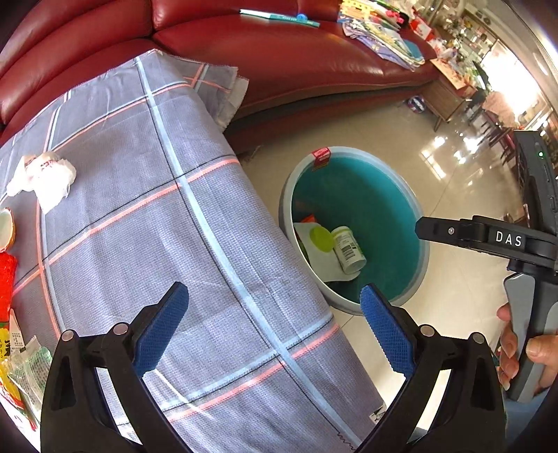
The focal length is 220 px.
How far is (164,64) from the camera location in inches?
8.91

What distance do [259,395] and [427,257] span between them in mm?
277

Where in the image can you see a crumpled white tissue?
(43, 177)

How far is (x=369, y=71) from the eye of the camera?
1.842 feet

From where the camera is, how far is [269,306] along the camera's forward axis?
142mm

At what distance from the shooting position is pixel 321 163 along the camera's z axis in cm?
29.0

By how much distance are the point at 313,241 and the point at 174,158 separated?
0.29 m

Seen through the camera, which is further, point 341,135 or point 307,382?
point 341,135

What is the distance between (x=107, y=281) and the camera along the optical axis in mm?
124

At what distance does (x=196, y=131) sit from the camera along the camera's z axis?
18.4cm

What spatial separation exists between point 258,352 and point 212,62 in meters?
0.52

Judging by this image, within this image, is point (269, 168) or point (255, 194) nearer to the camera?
point (255, 194)

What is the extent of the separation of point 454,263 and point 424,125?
1104 millimetres

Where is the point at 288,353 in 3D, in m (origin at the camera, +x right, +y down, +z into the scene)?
(0.012, 0.090, 0.133)

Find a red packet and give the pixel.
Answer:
(7,282)

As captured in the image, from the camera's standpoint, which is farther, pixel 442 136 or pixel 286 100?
pixel 442 136

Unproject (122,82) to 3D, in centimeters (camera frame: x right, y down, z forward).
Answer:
(-22.3, -21.4, 20.5)

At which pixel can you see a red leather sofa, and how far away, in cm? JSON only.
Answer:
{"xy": [279, 62], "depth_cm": 41.1}

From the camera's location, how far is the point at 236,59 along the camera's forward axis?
373 mm

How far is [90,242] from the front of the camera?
5.10 inches
